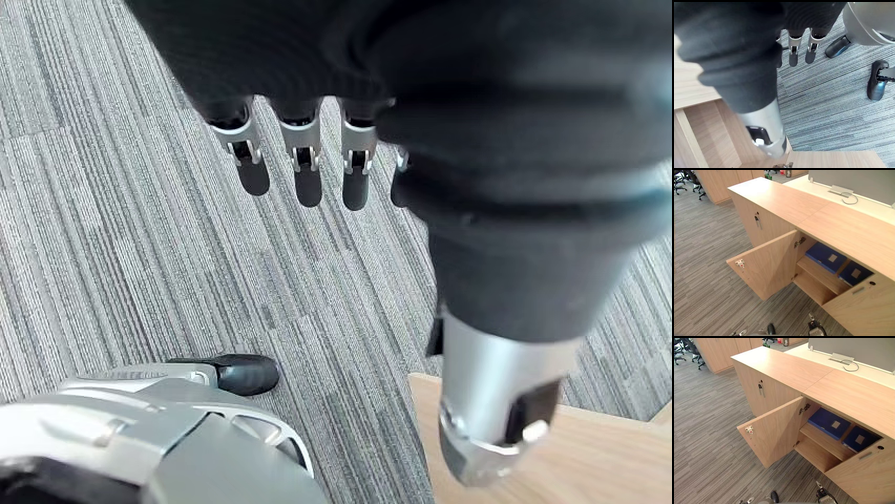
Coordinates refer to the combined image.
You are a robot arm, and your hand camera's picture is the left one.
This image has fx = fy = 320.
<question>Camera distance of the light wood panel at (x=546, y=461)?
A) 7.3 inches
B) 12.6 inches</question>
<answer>B) 12.6 inches</answer>
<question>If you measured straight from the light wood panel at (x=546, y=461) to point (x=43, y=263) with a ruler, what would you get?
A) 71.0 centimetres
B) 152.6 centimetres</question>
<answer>A) 71.0 centimetres</answer>
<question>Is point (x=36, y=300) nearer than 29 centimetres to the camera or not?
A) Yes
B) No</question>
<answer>B) No</answer>
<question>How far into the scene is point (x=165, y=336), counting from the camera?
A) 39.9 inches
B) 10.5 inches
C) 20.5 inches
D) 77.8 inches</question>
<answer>C) 20.5 inches</answer>
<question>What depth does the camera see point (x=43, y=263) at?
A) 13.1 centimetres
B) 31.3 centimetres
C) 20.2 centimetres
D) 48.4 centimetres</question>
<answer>D) 48.4 centimetres</answer>
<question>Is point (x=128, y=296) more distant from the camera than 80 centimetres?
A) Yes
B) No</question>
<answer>B) No</answer>
